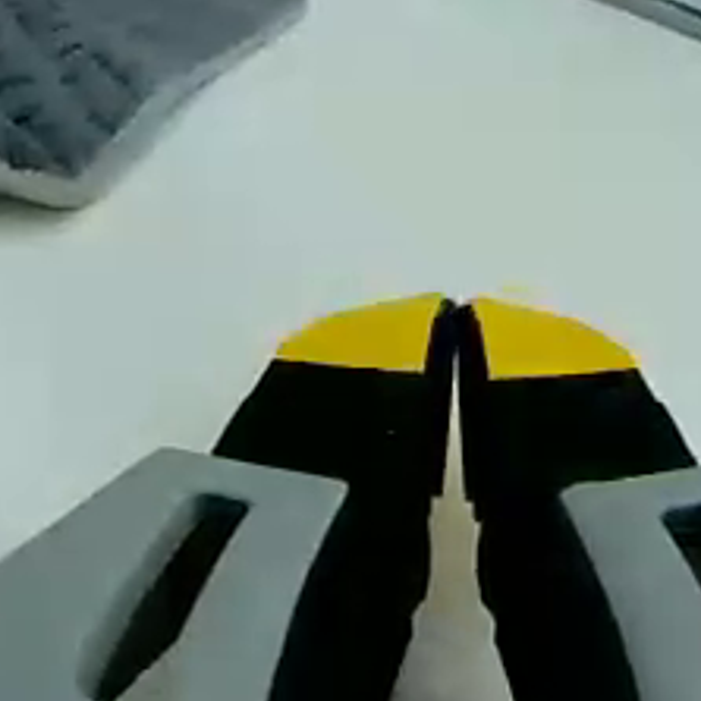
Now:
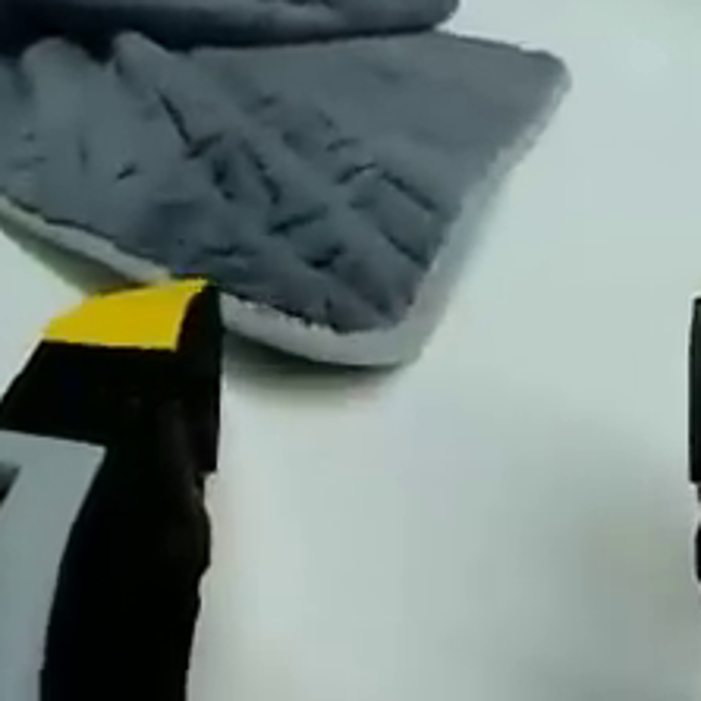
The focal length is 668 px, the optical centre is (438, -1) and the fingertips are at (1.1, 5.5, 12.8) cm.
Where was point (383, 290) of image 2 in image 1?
[68, 147]
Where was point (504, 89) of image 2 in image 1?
[238, 6]
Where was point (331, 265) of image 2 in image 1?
[29, 122]
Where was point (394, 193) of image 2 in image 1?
[97, 71]
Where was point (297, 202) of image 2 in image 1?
[11, 67]
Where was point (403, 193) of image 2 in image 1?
[106, 72]
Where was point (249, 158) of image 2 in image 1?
out of view
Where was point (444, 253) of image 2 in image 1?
[133, 125]
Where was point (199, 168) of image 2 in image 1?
out of view
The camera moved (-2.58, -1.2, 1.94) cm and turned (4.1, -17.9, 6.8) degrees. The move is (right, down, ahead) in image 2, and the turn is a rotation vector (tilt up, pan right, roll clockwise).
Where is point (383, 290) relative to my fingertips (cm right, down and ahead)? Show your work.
Match in image 1: (68, 147)
Lens distortion: large, but it mostly cancels out here
Without the rotation = (68, 147) rotated by (-4.1, 17.9, -6.8) degrees = (323, 207)
Disparity in y = 207 - 290 = -83 px
Pixels from centre = 207 - (-1) = 208 px
Depth = (focal length · move down - pixels from centre · move ahead) / disparity = (668 · (-1.2) - 208 · 1.94) / (-83) = (-801.6 - 403.52) / (-83) = -1205.12 / (-83) = 14.5 cm
Right of the camera ≈ -1.3 cm
Down from the camera ≈ 6.8 cm
Offset = (right, down, depth) - fingertips = (-1.3, 6.8, 14.5) - (1.1, 5.5, 12.8) = (-2.4, 1.3, 1.7) cm
Between the fingers? no
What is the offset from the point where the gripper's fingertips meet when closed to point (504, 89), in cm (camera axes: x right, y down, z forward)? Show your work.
Match in image 1: (238, 6)
Lens distortion: too large to triangulate
Estimated depth ≈ 31.9 cm
Right of the camera = (x - centre x) · depth / focal length = (504 - 438) · 31.9 / 668 = 3.2 cm
Down from the camera = (y - centre y) · depth / focal length = (89 - (-1)) · 31.9 / 668 = 4.3 cm
Offset = (right, down, depth) - fingertips = (3.2, 4.3, 31.9) - (1.1, 5.5, 12.8) = (2.1, -1.2, 19.1) cm
Between the fingers? no
